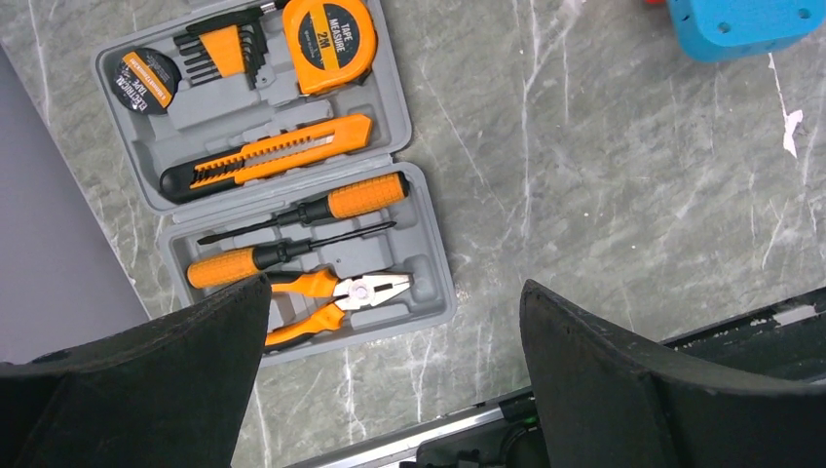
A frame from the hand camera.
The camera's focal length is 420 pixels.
For the fingers to line up with the grey-blue slab seen at 575,122, the hand should shift 12 cm right.
Along the tool axis, the grey-blue slab seen at 575,122 sits beyond the tool tip by 17 cm.
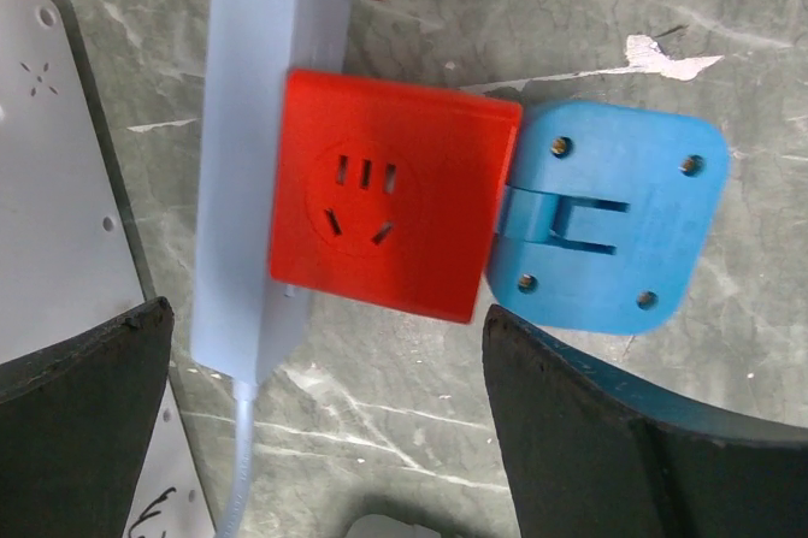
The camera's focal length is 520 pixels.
Along the tool axis, the red adapter cube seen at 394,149 sits beyond the tool tip by 2 cm.
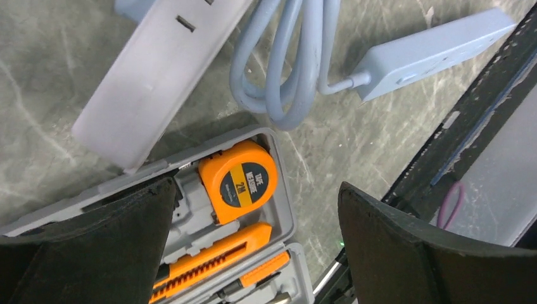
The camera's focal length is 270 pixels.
Along the tool axis, the socket seen at 403,60 sits beyond the tool tip by 11 cm.
